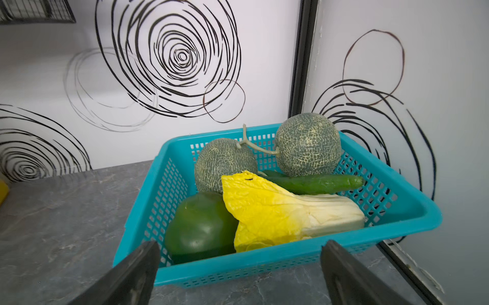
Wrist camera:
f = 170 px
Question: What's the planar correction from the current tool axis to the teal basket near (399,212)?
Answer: right 201 mm / down 72 mm

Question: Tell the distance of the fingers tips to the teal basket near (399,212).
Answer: 236 mm

